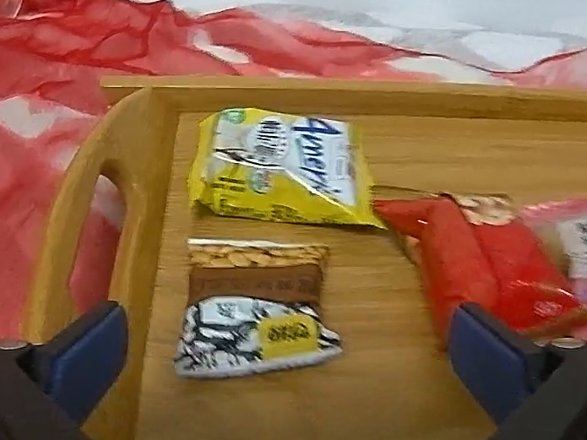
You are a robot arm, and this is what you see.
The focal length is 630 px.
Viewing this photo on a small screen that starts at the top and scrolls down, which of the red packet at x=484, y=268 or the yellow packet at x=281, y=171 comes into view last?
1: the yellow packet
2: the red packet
2

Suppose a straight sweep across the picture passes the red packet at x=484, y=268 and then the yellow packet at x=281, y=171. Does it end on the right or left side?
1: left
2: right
1

